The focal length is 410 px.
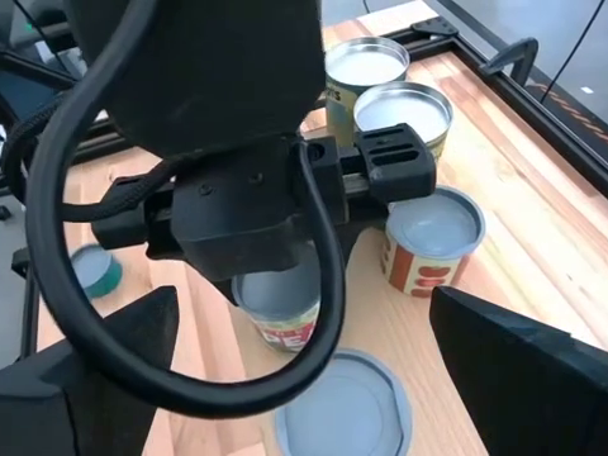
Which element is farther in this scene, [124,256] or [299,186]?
[124,256]

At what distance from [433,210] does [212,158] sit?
0.19m

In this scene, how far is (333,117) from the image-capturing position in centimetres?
35.5

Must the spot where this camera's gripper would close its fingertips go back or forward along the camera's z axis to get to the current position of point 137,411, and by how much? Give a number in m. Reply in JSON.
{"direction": "back", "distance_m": 0.030}

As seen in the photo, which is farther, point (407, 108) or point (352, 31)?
point (352, 31)

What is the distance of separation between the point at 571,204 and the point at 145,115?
0.57 m

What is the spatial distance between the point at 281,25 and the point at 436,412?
0.40 m

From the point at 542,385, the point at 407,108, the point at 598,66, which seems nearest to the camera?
the point at 542,385

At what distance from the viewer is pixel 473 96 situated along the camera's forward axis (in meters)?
0.67

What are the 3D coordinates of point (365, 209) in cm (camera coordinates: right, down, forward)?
(3.2, -1.0, 21.9)

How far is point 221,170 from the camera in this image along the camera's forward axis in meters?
0.16

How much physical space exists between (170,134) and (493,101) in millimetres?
661

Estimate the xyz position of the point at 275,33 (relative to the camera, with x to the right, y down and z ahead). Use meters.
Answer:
(-0.007, -0.045, 0.094)

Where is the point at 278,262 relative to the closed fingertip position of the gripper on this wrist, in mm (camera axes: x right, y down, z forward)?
(-13, -6, 55)

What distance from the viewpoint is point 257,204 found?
5.88 inches

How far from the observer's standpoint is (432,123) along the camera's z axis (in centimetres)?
29.2

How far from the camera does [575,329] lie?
44.3 cm

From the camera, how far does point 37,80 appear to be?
1.753 ft

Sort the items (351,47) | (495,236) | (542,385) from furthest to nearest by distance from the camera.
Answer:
(495,236), (351,47), (542,385)

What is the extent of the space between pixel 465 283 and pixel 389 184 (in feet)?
1.06

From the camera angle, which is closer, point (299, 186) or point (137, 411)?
point (137, 411)

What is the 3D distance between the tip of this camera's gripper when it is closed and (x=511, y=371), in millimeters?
48

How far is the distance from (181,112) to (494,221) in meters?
0.50

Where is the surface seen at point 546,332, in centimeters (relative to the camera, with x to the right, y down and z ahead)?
(4.6, 2.0, 8.1)

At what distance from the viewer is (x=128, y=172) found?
0.63 m

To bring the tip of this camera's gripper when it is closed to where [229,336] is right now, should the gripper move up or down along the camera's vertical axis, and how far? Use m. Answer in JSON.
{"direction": "down", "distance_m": 0.103}

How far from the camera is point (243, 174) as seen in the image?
0.16 meters
